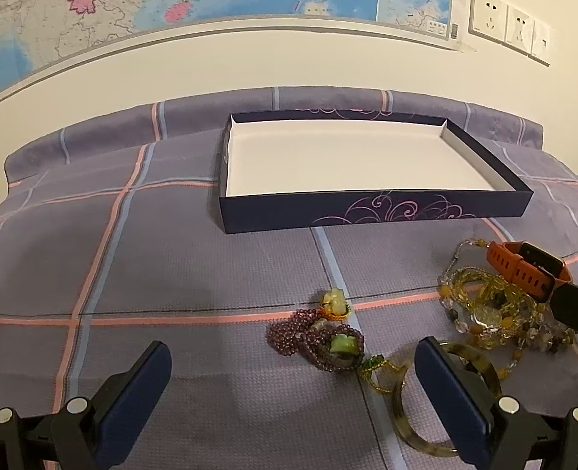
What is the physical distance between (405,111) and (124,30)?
1.443 feet

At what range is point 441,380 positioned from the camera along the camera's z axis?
3.16 inches

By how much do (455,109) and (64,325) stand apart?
58.5 centimetres

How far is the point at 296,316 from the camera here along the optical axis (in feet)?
0.532

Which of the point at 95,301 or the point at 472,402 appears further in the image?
the point at 95,301

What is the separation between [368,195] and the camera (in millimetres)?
211

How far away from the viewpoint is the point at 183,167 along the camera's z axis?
29.9cm

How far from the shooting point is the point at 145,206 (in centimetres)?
24.5

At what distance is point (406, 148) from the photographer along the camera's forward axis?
33.6 centimetres

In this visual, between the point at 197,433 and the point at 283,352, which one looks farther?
the point at 283,352

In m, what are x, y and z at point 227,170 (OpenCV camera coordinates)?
(-0.052, -0.055, 0.246)

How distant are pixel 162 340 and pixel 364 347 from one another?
4.37 inches

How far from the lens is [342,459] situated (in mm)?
103

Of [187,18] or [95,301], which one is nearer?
[95,301]

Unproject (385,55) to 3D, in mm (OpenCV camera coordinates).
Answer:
(147, -279, 387)

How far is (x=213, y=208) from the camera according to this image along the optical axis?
0.243 metres

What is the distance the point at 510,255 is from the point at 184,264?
21.9cm
